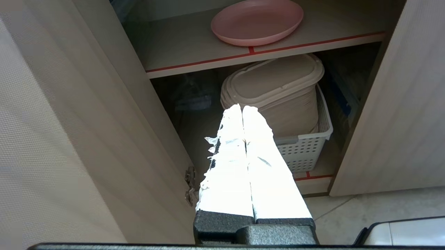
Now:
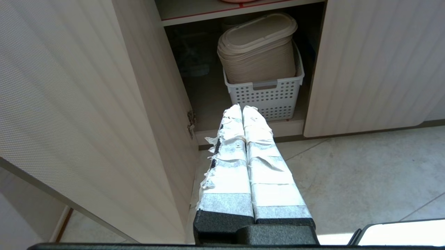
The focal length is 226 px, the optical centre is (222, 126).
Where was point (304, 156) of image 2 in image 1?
[330, 219]
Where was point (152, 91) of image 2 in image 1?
[131, 185]
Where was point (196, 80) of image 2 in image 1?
[197, 116]
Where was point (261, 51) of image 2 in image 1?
[277, 103]
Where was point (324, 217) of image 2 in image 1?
out of view
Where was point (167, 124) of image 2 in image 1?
[155, 216]
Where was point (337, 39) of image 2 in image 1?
[388, 101]
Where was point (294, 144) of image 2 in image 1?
[316, 201]
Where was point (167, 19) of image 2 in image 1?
[153, 70]
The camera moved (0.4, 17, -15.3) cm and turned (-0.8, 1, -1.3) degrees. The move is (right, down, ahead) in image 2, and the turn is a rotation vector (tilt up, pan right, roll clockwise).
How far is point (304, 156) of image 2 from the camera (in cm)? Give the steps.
Same point in image 1: (330, 219)
Lens distortion: small
Corrected for the turn = (330, 219) rotated by (0.8, -1, 1.3) degrees = (323, 217)
Shift in y = 217 - 156 = 61 px
Pixels from centre = 217 - 126 = 91 px
Depth = (focal length * move down - pixels from centre * move ahead) / shift = (226 * 17 - 91 * (-15.3)) / 61 = (3842 - (-1392.3)) / 61 = 5234.3 / 61 = 85.8 cm
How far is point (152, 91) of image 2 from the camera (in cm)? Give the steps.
Same point in image 1: (131, 185)
Lens distortion: small
Corrected for the turn = (131, 185) rotated by (0.8, -1, 1.3) degrees = (125, 180)
Shift in y = 180 - 91 = 89 px
Pixels from centre = 180 - 126 = 54 px
Depth = (focal length * move down - pixels from centre * move ahead) / shift = (226 * 17 - 54 * (-15.3)) / 89 = (3842 - (-826.2)) / 89 = 4668.2 / 89 = 52.5 cm
